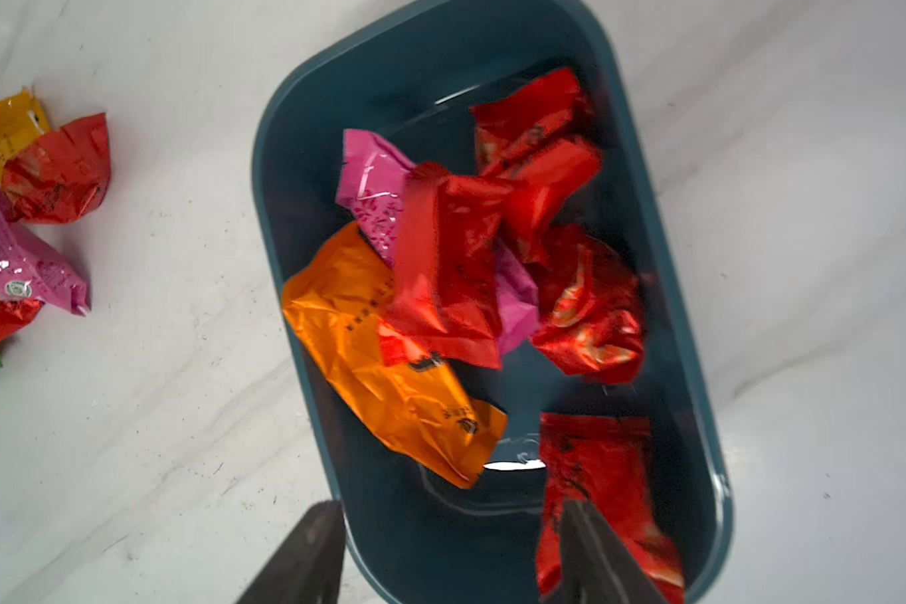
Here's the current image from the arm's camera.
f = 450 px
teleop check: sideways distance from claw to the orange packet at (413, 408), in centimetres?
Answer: Left by 2.2cm
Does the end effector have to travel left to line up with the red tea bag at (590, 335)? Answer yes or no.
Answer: No
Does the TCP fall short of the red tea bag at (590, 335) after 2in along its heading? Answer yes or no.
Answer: Yes
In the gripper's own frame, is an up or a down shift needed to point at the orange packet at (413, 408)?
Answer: Down
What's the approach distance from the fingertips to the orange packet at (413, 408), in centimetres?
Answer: Approximately 10.5cm
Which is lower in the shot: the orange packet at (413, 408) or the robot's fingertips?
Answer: The robot's fingertips
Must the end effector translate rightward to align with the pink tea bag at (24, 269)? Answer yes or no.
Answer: No
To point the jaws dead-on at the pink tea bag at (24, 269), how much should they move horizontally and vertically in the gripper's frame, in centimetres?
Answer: Left by 28.8cm, then down by 4.3cm
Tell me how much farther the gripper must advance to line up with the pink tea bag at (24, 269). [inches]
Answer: Approximately 7.9in
